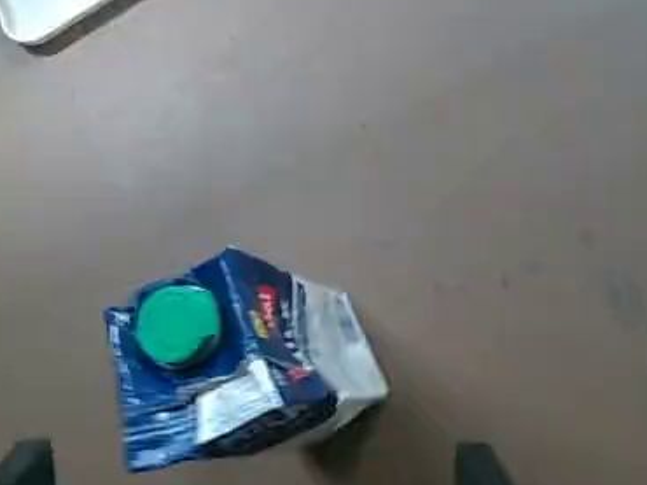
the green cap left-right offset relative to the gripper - 4.2 cm left
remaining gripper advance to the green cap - 11.4 cm
